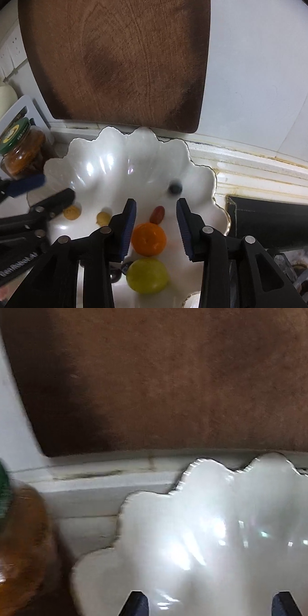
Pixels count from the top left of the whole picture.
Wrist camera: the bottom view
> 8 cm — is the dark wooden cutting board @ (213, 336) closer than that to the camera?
No.
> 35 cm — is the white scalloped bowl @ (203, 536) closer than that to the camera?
Yes.
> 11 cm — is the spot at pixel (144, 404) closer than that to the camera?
No.
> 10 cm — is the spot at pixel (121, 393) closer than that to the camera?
No.
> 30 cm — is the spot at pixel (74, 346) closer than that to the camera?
Yes.
